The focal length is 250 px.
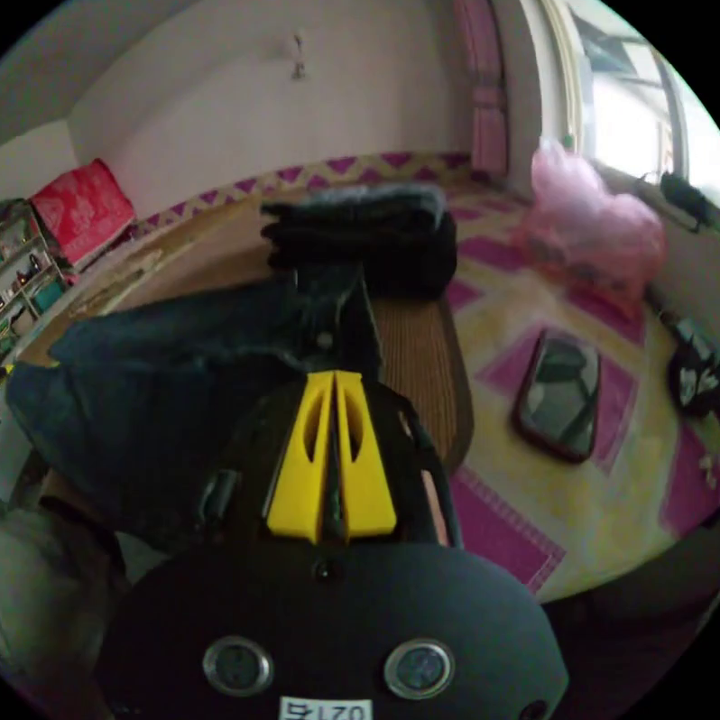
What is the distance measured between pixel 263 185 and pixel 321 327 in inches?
85.32

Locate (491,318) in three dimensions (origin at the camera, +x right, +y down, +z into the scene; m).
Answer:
(0.217, -0.070, 0.393)

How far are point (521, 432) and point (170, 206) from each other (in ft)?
10.392

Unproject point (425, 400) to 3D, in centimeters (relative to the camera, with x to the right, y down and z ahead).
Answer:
(7.5, 4.5, 28.5)

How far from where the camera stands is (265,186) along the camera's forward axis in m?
1.804

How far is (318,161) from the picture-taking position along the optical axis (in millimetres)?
1644

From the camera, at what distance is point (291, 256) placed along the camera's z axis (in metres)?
0.515

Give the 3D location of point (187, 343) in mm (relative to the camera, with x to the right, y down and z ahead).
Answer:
(-308, -34, 395)

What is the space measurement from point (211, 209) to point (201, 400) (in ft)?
7.675

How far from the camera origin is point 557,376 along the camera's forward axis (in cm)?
27.8

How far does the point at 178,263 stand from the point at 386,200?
2.839 feet

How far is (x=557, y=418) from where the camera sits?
9.40 inches

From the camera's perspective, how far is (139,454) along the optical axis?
0.236 meters

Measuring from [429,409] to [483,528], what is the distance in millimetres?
135

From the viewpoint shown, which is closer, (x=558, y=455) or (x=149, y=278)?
(x=558, y=455)

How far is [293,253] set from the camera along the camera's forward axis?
1.658ft

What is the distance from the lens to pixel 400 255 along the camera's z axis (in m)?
0.394

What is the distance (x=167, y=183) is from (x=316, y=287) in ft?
9.172

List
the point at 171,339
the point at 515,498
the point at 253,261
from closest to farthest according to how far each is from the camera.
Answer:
the point at 515,498 < the point at 171,339 < the point at 253,261

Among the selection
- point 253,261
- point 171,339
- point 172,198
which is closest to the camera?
point 171,339

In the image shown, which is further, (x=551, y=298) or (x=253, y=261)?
(x=253, y=261)

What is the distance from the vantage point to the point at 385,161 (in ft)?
5.252
